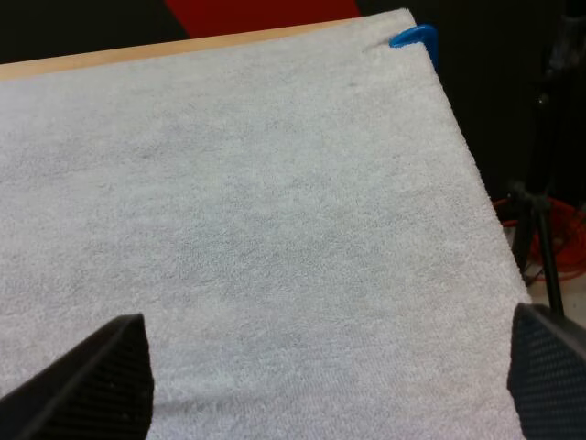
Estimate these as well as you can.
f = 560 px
Prompt: How far does point <385, 289> lie from the point of view of this shot?
Response: 39.7cm

Prompt: Point <442, 158> vs point <289, 379>: how much deeper into the scene is the first?
Response: 13.1cm

Prompt: Point <302, 192> is how far from point <183, 189>?
Response: 10.8cm

Prompt: Next: point <183, 189> or point <322, 54>, which is closer to the camera?
Response: point <183, 189>

Prompt: 30cm — is point <302, 192> closer than that to the camera?
Response: no

Prompt: Depth reading at point <322, 175>?
Response: 49.1cm

Prompt: Tell me the distance between point <442, 158> and point <322, 175>.
Response: 10.6cm

